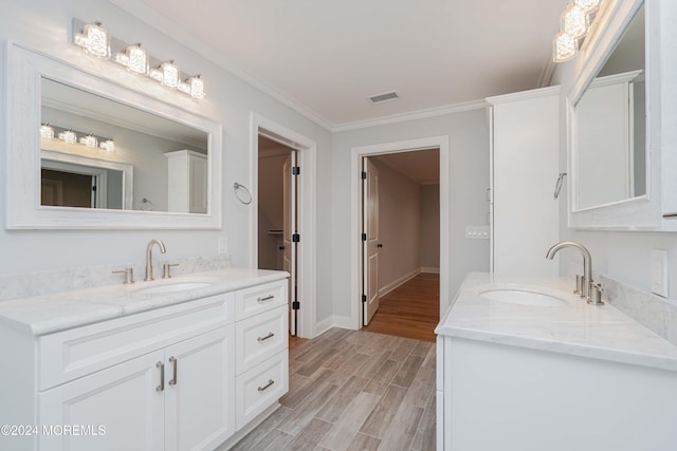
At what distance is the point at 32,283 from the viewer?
1.22m

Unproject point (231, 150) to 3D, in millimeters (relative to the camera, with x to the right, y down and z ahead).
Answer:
(-777, -544, 2188)

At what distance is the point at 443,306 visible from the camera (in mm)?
2945

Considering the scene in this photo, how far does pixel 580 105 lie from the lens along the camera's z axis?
1520 millimetres

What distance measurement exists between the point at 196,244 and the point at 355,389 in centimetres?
148

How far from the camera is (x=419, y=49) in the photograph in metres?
2.02

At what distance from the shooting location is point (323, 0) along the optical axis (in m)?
1.59

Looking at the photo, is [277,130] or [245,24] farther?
[277,130]

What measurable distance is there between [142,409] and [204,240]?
104 cm

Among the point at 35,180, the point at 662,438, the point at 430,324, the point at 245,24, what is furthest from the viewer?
the point at 430,324

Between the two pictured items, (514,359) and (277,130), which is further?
(277,130)

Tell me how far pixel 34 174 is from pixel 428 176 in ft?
21.2

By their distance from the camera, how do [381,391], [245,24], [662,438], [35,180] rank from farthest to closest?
[381,391] → [245,24] → [35,180] → [662,438]

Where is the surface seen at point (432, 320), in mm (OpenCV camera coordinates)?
(1169, 1189, 3775)

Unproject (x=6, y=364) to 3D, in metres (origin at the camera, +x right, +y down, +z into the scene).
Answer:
(-1.06, 0.45, 0.97)

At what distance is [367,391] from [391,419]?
0.34m

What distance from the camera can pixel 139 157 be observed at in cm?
165

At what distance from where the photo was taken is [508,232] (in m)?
2.16

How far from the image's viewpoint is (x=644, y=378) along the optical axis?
71 centimetres

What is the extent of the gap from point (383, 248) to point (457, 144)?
2.59 metres

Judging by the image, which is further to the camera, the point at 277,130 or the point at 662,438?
the point at 277,130

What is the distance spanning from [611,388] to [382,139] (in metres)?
2.90

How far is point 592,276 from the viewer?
137 centimetres
